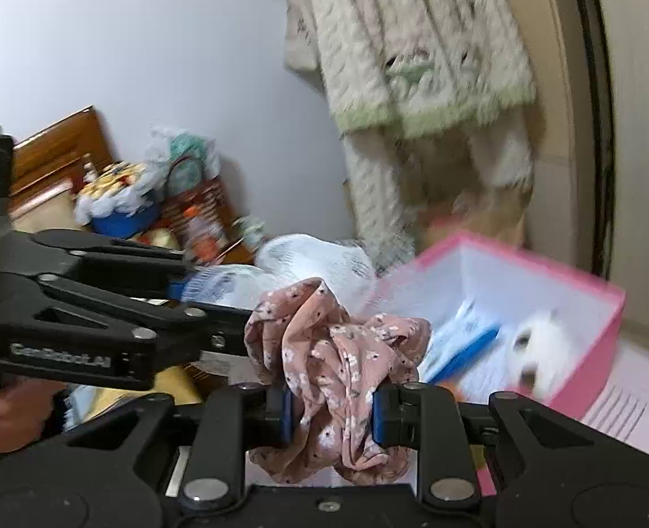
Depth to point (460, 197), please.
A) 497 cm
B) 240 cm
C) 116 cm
C)

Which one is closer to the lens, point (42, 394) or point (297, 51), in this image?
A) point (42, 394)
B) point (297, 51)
A)

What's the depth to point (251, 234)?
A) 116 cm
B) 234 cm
A)

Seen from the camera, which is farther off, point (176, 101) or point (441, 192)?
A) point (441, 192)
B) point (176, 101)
A)

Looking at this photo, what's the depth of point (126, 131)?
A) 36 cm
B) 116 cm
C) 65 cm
B)

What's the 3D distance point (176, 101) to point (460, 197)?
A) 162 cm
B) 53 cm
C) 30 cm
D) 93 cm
D)

